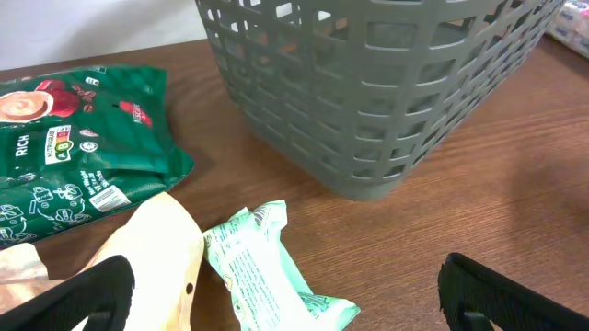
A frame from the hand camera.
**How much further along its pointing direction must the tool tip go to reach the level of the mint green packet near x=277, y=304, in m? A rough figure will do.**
0.05 m forward.

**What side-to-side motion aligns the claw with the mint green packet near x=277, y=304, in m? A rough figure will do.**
0.01 m to the left to line up with the mint green packet near x=277, y=304.

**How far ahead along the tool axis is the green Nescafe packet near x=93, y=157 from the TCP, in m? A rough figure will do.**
0.15 m ahead.

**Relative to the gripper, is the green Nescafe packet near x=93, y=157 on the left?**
yes

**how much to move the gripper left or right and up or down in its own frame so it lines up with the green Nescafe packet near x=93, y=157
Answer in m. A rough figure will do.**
In the tool frame, pointing the fingers straight at the green Nescafe packet near x=93, y=157 calls for a shift of 0.17 m to the left and 0.03 m down.

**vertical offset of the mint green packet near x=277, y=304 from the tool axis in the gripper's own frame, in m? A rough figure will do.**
The up/down move of the end effector in its own frame that lines it up with the mint green packet near x=277, y=304 is 0.08 m down.

